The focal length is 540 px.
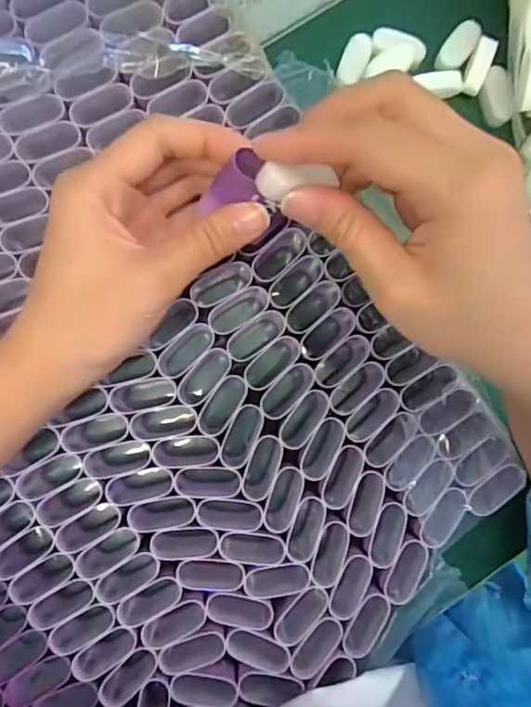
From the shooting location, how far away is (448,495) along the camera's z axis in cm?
28.6

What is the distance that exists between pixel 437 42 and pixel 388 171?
21.3 cm

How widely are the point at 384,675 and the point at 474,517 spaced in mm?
98

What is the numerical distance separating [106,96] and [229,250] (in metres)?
0.130

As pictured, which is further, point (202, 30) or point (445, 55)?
point (445, 55)

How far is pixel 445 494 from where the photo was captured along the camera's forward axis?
28.5 centimetres

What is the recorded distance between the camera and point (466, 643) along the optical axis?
28.9cm

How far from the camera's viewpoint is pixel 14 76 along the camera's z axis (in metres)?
0.273

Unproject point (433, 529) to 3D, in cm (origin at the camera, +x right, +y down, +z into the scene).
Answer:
(8.9, 9.3, 28.4)

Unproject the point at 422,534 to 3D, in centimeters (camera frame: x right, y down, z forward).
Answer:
(8.3, 9.6, 28.4)

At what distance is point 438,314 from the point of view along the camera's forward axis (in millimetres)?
189

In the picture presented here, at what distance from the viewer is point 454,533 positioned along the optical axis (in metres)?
0.284

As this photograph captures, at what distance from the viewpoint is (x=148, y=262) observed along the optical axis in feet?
0.681

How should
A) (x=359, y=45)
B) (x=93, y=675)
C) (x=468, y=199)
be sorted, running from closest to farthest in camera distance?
(x=468, y=199), (x=93, y=675), (x=359, y=45)

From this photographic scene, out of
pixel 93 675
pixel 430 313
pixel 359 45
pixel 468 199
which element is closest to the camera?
pixel 468 199

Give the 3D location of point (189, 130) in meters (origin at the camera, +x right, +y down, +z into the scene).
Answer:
(-0.030, -0.088, 0.212)

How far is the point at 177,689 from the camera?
274 millimetres

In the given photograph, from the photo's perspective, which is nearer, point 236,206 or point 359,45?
point 236,206

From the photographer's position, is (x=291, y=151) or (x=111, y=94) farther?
(x=111, y=94)

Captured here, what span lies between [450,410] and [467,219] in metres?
0.139

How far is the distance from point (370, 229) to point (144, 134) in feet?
0.315

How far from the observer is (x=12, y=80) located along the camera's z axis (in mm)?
273

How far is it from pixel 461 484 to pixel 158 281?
192 millimetres
